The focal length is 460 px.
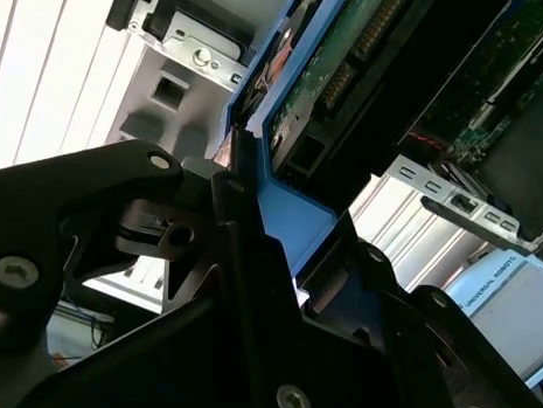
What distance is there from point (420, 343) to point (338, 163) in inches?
2.30

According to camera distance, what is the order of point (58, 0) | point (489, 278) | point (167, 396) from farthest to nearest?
1. point (489, 278)
2. point (58, 0)
3. point (167, 396)

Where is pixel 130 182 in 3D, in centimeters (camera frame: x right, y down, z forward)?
(-3.0, -0.4, 9.6)

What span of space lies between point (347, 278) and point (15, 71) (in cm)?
43.3

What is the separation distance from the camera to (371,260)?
126mm

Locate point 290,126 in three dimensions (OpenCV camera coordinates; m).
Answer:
(0.006, -0.024, 0.144)

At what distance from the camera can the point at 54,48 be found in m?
0.423

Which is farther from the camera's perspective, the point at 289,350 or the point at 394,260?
the point at 394,260

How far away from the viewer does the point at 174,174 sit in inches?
4.21

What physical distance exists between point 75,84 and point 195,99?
0.118m

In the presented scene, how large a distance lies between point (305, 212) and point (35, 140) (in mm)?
425

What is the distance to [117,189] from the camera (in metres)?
0.093

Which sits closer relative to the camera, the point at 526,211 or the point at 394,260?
the point at 526,211

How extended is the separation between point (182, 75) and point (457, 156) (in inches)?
11.23

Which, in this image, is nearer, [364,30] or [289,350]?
[289,350]

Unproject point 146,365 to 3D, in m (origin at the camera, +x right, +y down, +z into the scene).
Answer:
(-0.018, 0.023, 0.066)

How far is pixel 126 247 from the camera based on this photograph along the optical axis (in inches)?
4.06

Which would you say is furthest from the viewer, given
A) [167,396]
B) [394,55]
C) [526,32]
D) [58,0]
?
[58,0]

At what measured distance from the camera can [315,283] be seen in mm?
134

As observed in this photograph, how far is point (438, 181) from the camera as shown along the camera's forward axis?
31.7cm

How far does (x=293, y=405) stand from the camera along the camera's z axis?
0.066 meters

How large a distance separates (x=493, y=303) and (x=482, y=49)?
1.013 ft

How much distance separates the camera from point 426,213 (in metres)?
0.533
